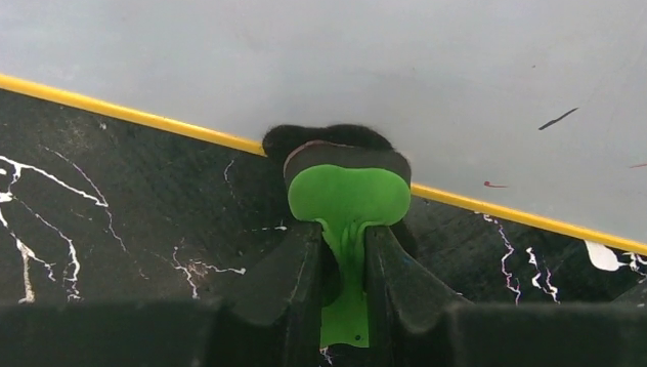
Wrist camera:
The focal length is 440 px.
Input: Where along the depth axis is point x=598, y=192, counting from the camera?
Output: about 6.1 in
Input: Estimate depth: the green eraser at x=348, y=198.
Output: about 4.9 in
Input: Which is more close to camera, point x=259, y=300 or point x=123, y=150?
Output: point x=259, y=300
